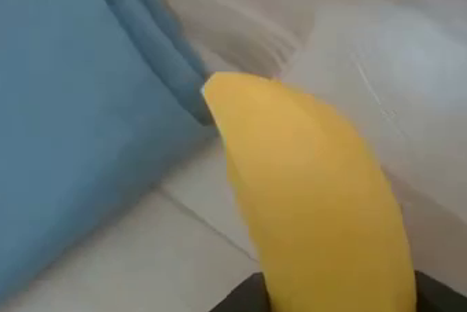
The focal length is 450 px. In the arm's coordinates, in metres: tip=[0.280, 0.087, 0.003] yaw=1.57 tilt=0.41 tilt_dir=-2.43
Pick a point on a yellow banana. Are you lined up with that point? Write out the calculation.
Yellow banana: at (326, 304)
Going straight down, the gripper lands at: (337, 288)
Offset right in the picture ≈ 0.002 m
Offset up in the picture ≈ 0.003 m
Picture right, in the arm's axes = (cos(yaw), sin(yaw)) = (cos(1.57), sin(1.57)) = (0.001, 1.000)
Picture up, in the arm's axes = (-sin(yaw), cos(yaw)) = (-1.000, 0.001)
Move = offset right × picture right + offset up × picture up = 0.002 × (0.001, 1.000) + 0.003 × (-1.000, 0.001) = (-0.003, 0.002) m
Goal = tip + move = (0.280, 0.087) + (-0.003, 0.002) = (0.277, 0.089) m
Length of the move = √((-0.003)² + 0.002²) = 0.004 m
Lined up (within 0.02 m)? 0.004 < 0.02, so yes
